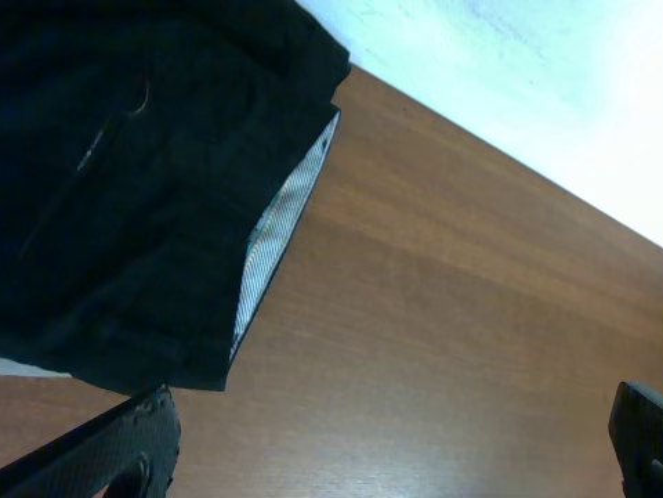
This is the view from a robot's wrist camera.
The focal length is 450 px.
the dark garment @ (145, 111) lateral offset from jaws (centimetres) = left 17
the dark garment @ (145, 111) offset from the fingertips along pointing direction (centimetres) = 23
